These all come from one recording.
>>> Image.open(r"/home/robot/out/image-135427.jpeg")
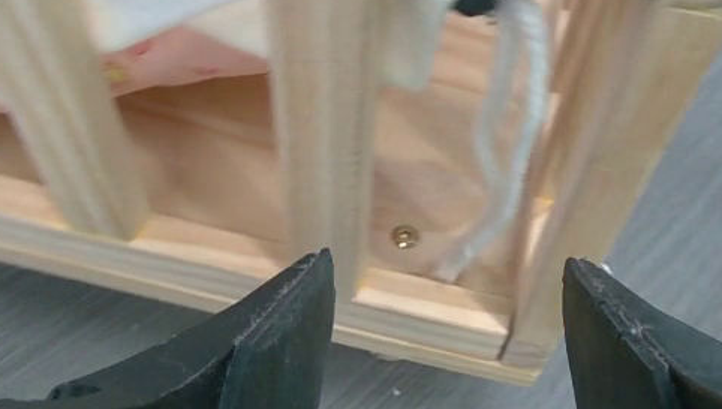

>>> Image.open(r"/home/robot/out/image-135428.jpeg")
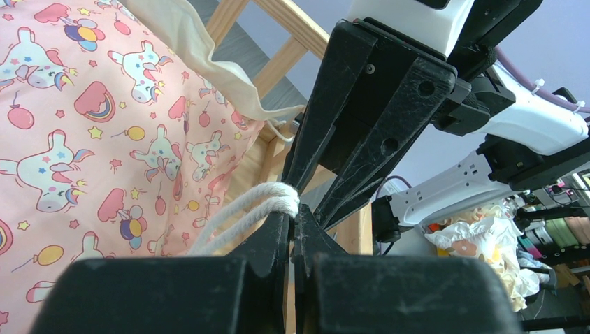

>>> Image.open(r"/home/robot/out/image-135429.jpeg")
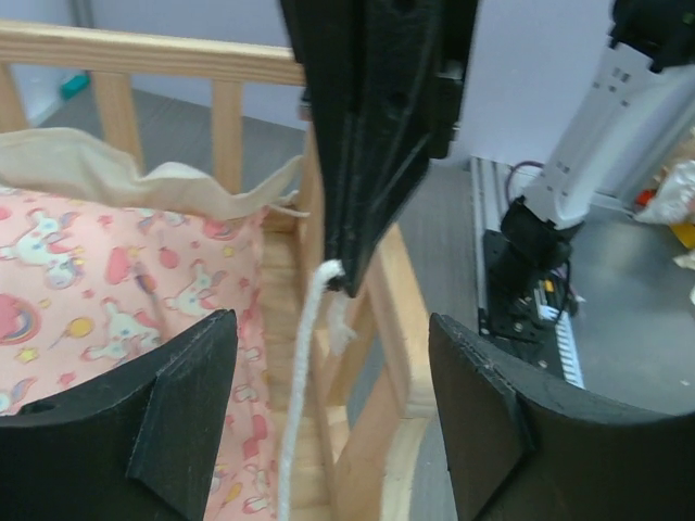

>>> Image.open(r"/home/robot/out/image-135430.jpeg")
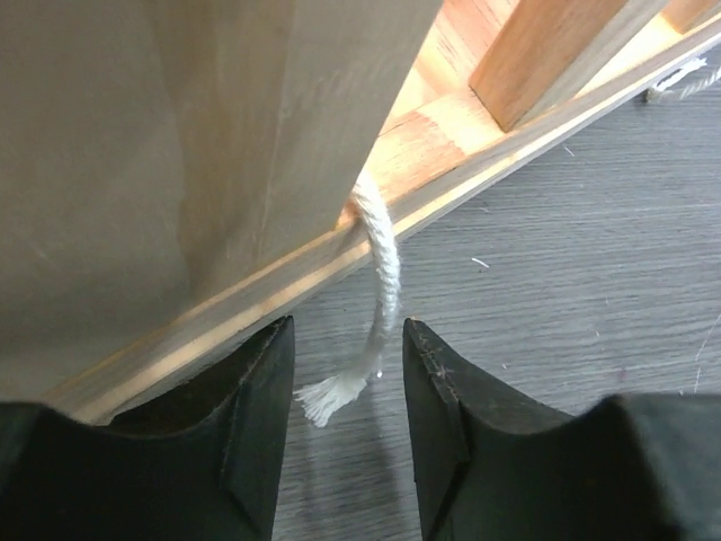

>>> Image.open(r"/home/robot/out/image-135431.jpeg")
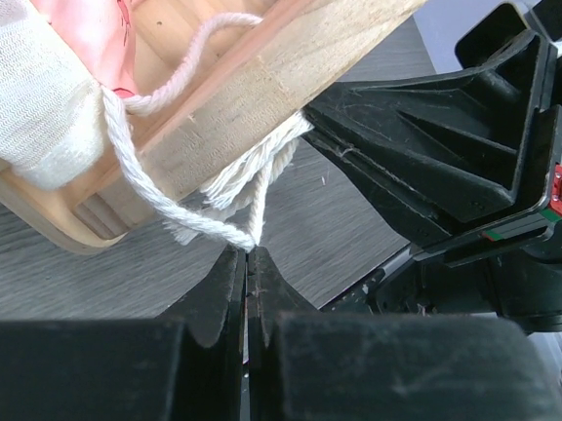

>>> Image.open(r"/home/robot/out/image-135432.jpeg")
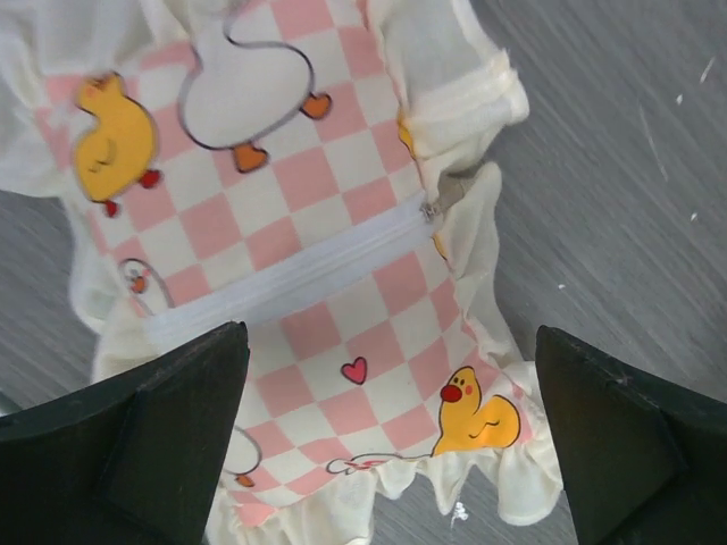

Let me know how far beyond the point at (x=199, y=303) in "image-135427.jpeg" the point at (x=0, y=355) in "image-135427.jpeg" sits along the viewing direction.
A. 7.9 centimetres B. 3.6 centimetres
A.

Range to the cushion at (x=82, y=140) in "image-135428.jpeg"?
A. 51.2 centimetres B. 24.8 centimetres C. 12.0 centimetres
B.

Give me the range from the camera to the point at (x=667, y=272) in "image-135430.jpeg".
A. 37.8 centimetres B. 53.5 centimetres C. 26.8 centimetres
C.

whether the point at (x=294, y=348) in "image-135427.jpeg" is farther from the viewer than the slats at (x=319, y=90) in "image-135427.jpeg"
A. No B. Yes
A.

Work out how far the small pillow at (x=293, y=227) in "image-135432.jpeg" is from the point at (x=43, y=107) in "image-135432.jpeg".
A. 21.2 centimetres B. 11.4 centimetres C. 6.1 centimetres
B.

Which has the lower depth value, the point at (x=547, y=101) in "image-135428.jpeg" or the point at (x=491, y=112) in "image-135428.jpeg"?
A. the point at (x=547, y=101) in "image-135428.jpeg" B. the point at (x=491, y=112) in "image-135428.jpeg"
B.

